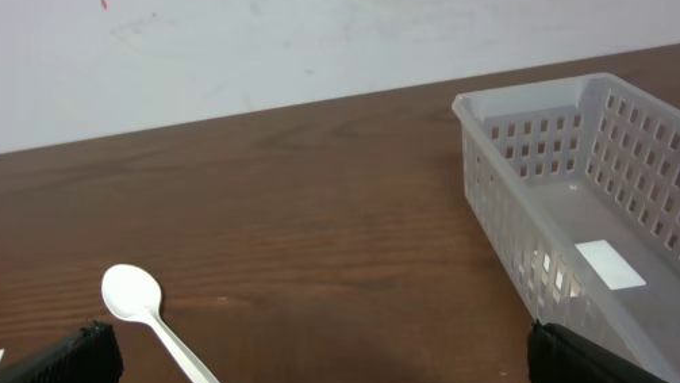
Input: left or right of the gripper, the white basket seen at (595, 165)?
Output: Right, that's it.
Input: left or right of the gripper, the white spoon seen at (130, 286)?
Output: Left, that's it.
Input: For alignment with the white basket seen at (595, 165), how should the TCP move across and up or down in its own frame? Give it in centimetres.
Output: Move 22.7 cm right and 6.6 cm down.
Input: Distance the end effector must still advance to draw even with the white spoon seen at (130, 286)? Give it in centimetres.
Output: About 19.5 cm along the axis.
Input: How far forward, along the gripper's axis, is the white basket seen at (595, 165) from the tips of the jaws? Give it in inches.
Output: That'd be 10.3 in.
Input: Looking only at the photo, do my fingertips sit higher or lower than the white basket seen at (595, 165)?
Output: The fingertips are lower in the photo.
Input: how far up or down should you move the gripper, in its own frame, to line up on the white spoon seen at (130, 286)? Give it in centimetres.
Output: Go 13.9 cm down.
